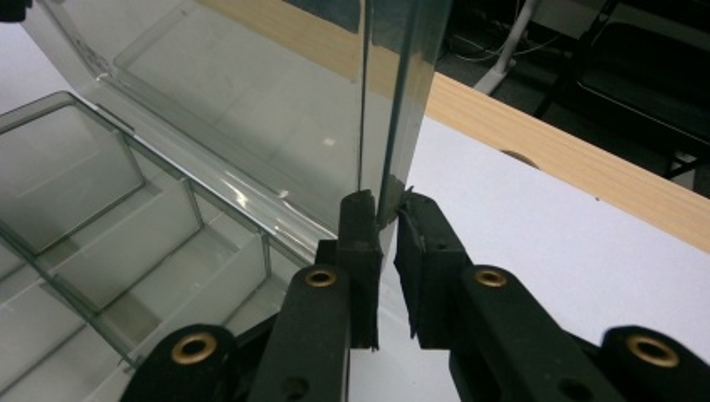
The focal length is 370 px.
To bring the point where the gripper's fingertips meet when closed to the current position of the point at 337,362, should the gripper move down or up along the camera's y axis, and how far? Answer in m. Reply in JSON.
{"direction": "down", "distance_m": 0.016}

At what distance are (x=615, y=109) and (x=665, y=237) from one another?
74.5cm

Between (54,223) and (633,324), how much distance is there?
0.31 m

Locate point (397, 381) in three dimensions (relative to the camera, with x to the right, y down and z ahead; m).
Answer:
(0.020, 0.083, 0.166)

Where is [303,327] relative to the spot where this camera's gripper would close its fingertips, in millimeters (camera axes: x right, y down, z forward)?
(-17, 13, -55)

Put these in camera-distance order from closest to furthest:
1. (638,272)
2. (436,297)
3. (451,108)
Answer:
(436,297)
(638,272)
(451,108)

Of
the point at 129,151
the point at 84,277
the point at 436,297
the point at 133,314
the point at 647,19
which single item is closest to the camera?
the point at 436,297

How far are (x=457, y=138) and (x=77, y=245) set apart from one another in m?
0.25

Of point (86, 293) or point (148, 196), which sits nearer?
point (86, 293)

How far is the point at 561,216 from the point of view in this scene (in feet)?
0.77

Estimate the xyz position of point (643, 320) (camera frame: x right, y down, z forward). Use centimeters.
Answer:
(15.9, 6.6, 19.8)

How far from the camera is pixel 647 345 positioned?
0.06 metres

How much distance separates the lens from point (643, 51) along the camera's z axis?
896 mm

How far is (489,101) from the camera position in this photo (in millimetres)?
348

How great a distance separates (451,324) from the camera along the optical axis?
7.9cm

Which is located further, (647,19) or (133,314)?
(647,19)

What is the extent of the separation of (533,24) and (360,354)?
1.75 m

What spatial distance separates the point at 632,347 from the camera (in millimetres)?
55

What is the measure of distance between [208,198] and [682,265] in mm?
280

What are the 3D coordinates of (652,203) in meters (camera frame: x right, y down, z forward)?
(0.240, 0.003, 0.291)

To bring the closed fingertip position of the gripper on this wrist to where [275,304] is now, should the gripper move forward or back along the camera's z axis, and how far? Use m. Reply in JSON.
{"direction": "forward", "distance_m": 0.068}

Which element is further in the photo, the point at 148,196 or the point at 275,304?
the point at 148,196

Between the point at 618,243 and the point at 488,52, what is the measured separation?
1.65 metres

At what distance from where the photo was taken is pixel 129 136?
18.0cm

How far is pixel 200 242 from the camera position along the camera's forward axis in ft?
0.64

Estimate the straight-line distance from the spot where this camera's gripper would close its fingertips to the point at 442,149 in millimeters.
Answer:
167

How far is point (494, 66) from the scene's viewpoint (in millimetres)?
1550
